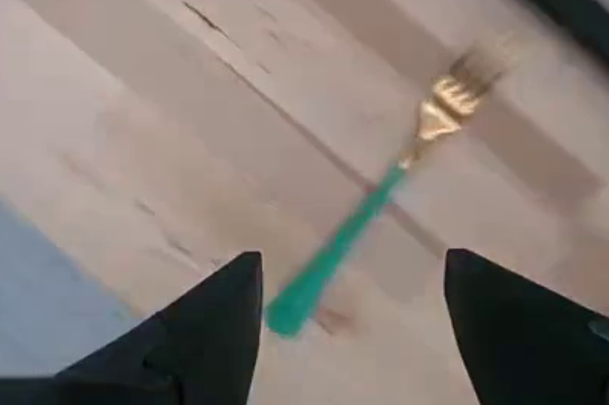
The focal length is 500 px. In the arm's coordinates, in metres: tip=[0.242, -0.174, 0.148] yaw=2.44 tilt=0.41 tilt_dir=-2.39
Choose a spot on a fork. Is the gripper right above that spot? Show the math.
Fork: at (382, 203)
Where the gripper would land: (310, 229)
Offset right in the image ≈ 0.039 m
Offset up in the image ≈ 0.013 m
Image right, in the arm's axes = (cos(yaw), sin(yaw)) = (cos(2.44), sin(2.44)) = (-0.764, 0.645)
Image up, in the arm's axes = (-sin(yaw), cos(yaw)) = (-0.645, -0.764)
Move = offset right * image right + offset up * image up = 0.039 * (-0.764, 0.645) + 0.013 * (-0.645, -0.764) = (-0.038, 0.015) m
Target = tip + move = (0.242, -0.174) + (-0.038, 0.015) = (0.204, -0.159) m
Length of the move = sqrt((-0.038)^2 + 0.015^2) = 0.041 m
Lined up (within 0.02 m)? 0.041 >= 0.02, so no
